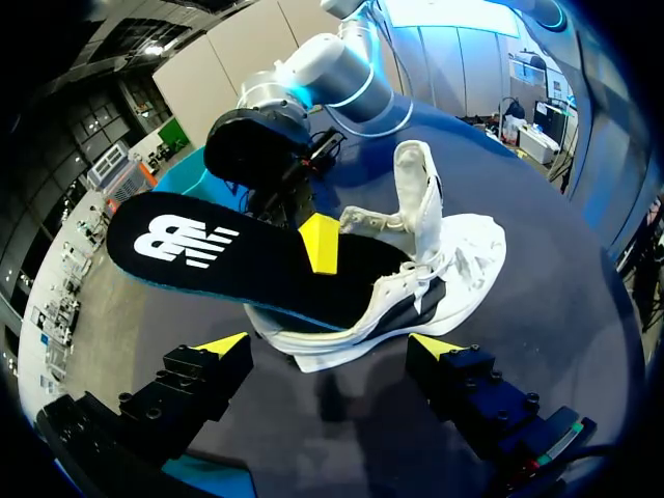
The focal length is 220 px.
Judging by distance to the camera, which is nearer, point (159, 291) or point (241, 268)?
point (241, 268)

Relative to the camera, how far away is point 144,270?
78 millimetres

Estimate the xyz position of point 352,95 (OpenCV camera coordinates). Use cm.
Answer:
(3.1, -22.1, 24.7)

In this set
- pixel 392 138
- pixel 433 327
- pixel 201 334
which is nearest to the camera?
pixel 433 327

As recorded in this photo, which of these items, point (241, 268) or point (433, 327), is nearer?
point (241, 268)

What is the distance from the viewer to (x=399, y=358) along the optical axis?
205 millimetres

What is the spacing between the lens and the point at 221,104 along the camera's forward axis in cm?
174.9

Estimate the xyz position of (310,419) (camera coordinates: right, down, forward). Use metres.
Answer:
(-0.021, 0.179, 0.188)

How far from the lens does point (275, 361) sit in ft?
0.794

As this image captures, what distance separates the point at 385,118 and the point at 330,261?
24.87 inches

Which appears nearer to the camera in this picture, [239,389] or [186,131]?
[239,389]

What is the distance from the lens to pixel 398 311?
17.1 cm

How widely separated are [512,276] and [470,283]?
0.342 ft

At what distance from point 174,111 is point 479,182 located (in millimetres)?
2874

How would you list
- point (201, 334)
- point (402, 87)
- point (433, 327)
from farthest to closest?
point (402, 87)
point (201, 334)
point (433, 327)

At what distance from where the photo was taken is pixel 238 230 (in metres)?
0.121

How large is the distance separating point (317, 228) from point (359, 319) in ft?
0.238

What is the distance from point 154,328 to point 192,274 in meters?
0.422

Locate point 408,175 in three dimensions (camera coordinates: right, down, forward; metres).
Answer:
(0.061, -0.061, 0.155)

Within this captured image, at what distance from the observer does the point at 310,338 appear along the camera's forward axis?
6.45 inches

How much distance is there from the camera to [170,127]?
4.566 m

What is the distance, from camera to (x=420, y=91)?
157.7cm

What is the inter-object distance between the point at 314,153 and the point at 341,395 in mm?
238
